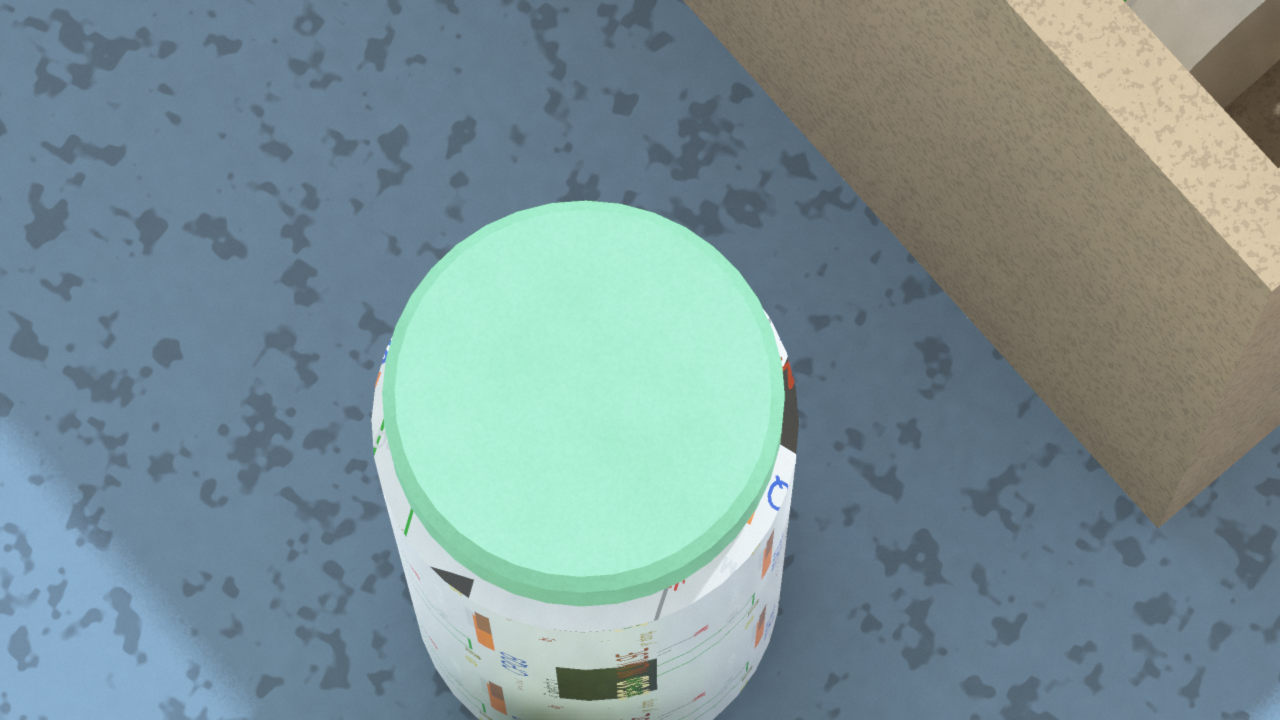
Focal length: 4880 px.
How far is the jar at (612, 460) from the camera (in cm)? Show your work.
True size ≈ 6.4 cm
Edges: (375, 460), (795, 460)
Size in the image = 795 - 375 = 420 px
Depth = focal length × true size / size in the image = 4880 × 6.4 / 420 = 74.4 cm
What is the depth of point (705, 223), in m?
0.889
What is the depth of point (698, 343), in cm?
72.9
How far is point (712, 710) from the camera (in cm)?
85.1
